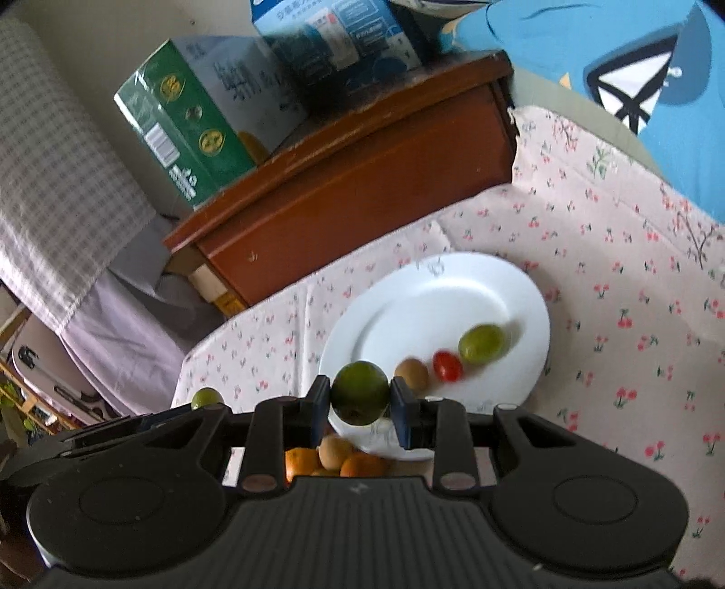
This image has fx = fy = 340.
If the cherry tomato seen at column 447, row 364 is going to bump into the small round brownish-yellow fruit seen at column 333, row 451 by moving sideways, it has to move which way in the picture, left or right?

Left

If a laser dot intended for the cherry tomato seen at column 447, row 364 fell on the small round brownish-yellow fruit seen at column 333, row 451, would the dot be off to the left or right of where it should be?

Left

